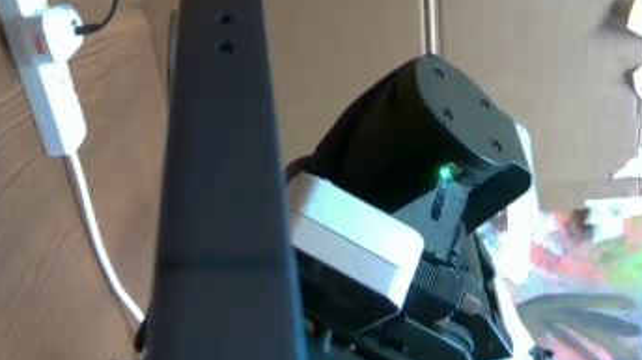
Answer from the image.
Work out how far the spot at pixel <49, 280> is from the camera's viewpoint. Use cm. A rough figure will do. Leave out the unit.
59
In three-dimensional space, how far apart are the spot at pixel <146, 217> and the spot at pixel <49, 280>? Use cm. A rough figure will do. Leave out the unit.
28
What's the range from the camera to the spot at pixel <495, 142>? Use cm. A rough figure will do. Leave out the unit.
26
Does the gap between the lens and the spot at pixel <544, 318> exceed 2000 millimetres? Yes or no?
no
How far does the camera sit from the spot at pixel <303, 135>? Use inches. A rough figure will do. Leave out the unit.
40
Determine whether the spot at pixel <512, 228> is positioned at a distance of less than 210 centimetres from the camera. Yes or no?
yes
